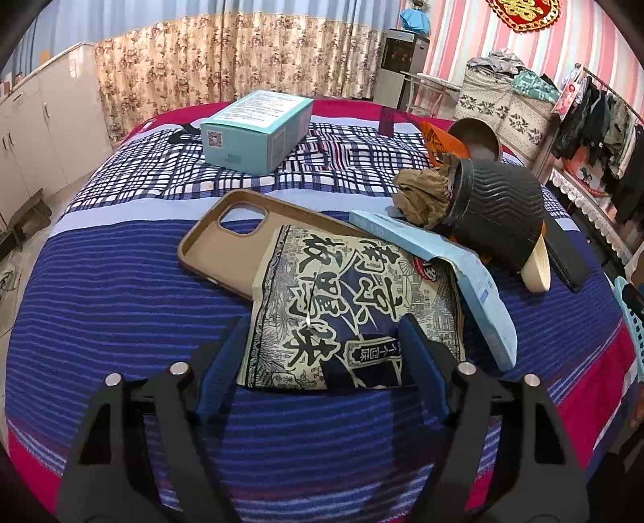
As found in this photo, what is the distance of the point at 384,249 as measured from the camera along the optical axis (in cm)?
13.9

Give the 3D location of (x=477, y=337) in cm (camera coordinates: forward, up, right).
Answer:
(12.5, -5.0, 9.5)

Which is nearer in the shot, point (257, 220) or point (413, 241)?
point (413, 241)

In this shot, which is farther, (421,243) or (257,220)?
(257,220)

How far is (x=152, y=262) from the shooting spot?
131mm

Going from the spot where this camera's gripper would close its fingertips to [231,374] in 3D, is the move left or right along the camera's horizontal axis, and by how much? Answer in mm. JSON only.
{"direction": "left", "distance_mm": 34}

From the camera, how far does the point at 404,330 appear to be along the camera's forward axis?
10.1 centimetres

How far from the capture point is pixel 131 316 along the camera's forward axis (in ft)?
0.350

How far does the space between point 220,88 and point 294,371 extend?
229.8cm

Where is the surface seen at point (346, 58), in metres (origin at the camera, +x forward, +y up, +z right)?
(1.980, 2.067, 0.256)

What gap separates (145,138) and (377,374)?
1.153ft

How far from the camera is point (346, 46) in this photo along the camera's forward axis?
186.7 centimetres

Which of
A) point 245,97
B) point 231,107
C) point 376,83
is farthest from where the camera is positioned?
point 376,83

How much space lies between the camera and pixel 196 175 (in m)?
0.189

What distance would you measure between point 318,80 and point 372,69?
69.1 cm

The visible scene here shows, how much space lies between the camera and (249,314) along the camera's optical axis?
12.2cm

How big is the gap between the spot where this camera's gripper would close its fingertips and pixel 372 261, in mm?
42

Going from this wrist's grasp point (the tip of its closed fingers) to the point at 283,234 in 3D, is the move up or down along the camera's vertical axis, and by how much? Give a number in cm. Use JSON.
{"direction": "up", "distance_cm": 4.7}

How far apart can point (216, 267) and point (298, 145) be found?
16.5cm

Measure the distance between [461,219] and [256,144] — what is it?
16.3cm

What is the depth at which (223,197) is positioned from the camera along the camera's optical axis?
0.167 meters

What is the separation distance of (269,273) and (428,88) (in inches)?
107.61

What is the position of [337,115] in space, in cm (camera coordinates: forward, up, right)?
(30.4, 19.4, 2.2)

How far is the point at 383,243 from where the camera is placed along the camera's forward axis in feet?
0.469

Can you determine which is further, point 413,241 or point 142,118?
point 142,118

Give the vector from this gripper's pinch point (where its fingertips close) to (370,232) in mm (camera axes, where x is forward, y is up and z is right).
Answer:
(27, 50, 31)

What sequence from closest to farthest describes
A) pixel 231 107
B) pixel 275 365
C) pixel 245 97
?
pixel 275 365 → pixel 231 107 → pixel 245 97
